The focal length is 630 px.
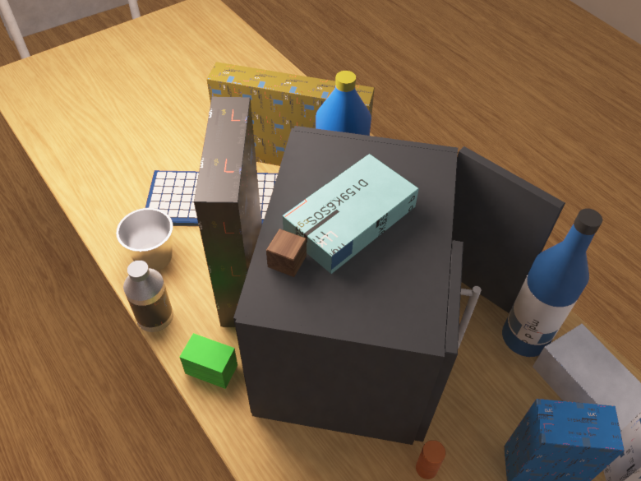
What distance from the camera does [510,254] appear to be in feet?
3.15

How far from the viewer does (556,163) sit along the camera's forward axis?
2610 millimetres

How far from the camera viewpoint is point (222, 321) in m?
1.02

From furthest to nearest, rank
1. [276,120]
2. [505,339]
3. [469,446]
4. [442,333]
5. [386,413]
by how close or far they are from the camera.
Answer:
[276,120] → [505,339] → [469,446] → [386,413] → [442,333]

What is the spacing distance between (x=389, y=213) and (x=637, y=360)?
1641mm

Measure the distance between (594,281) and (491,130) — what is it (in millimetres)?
820

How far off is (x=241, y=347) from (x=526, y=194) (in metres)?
0.44

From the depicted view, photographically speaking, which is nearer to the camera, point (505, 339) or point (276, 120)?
point (505, 339)

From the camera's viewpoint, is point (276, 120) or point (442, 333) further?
point (276, 120)

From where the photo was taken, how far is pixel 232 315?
100.2cm

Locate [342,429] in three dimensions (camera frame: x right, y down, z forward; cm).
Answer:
(3.2, 27.5, 91.9)

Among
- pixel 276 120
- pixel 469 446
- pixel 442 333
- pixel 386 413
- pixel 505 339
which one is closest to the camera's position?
pixel 442 333

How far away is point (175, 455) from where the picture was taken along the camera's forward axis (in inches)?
72.72

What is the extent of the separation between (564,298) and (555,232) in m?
1.61

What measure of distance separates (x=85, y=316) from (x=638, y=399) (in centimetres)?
175.1

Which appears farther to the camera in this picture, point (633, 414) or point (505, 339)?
point (505, 339)

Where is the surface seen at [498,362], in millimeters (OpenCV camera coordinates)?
(282, 193, 1001)

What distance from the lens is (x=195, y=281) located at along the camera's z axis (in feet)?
3.56

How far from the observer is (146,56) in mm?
1470

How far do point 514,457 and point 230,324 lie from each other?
469 mm

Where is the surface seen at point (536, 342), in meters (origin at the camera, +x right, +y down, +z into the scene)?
(0.331, 0.156, 0.970)

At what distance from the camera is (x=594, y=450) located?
29.67 inches

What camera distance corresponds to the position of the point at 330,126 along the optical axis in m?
0.97
